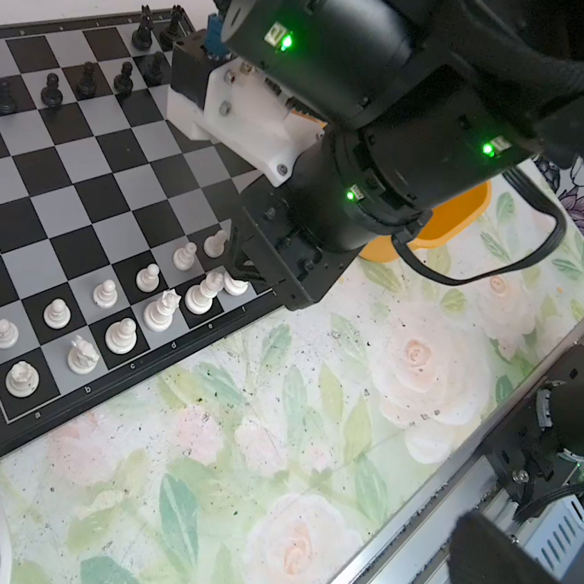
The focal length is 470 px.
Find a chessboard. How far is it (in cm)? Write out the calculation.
Location: (46, 198)
Endpoints: (11, 25), (148, 376)
Apparent span = √((148 − 11)² + (376 − 25)²) = 377 px
Physical span ≈ 28.3 cm
Depth = focal length × physical span / apparent span = 470 × 28.3 / 377 = 35.3 cm
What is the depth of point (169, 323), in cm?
32.8
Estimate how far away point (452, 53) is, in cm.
15.3
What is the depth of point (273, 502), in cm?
33.5
